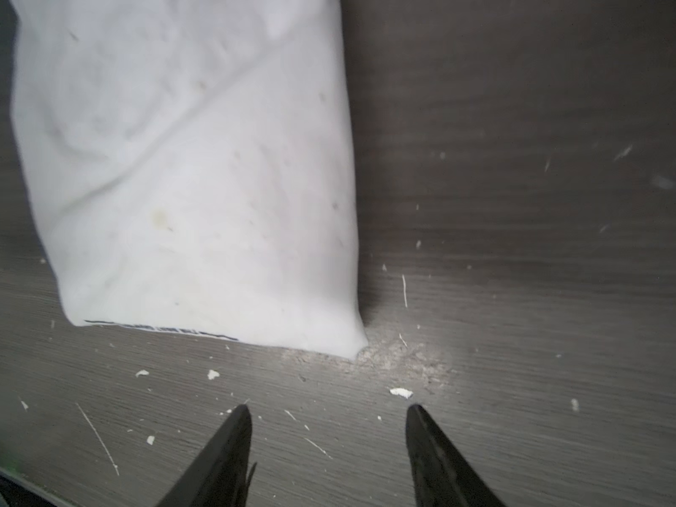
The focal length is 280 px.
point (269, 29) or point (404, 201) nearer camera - point (269, 29)
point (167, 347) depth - 21.9 centimeters
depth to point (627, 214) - 11.9 centimeters
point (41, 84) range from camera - 16.5 centimeters
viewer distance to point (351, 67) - 14.0 centimeters
